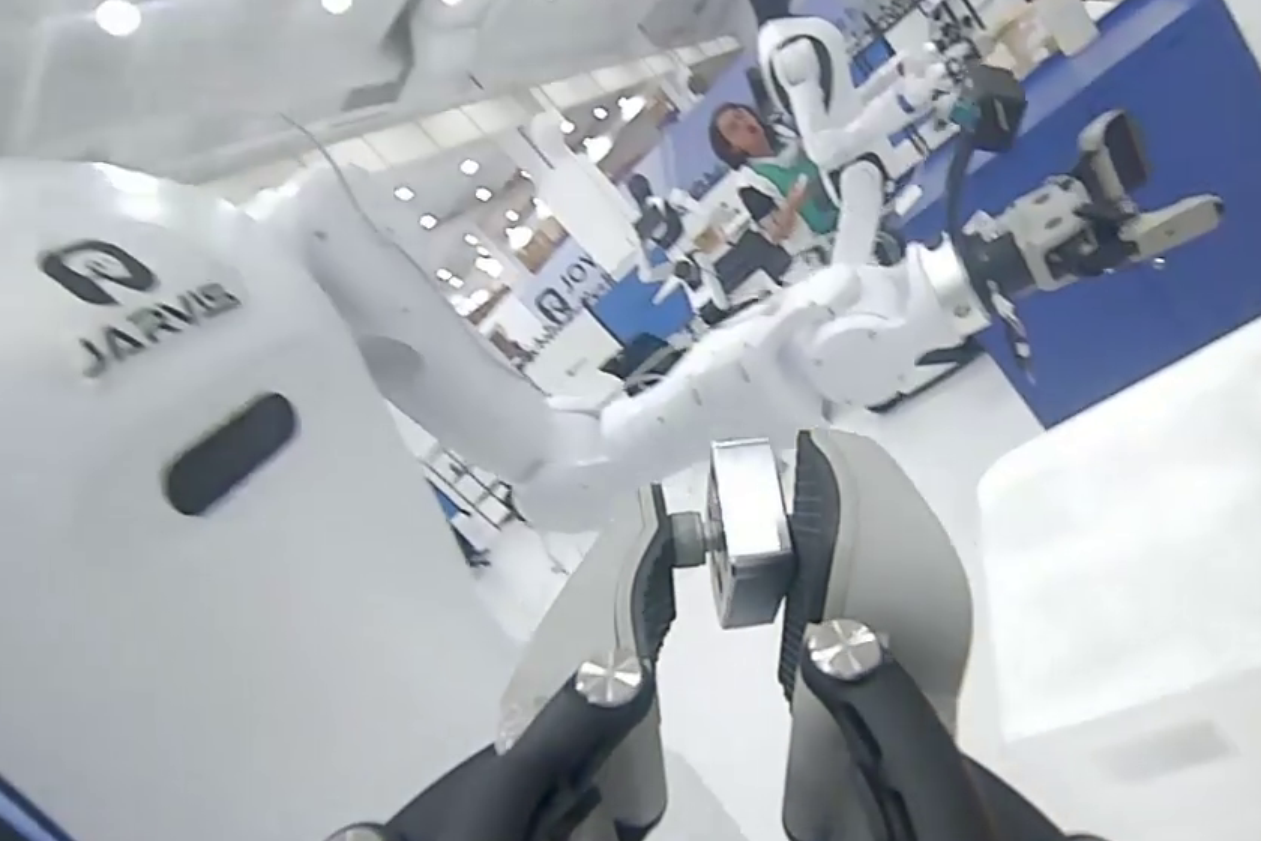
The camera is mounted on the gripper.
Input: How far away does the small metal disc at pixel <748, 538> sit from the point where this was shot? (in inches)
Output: around 4.7 inches
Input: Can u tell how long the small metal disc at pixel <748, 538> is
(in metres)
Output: around 0.033 metres
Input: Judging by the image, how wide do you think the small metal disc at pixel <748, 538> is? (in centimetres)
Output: around 1.3 centimetres
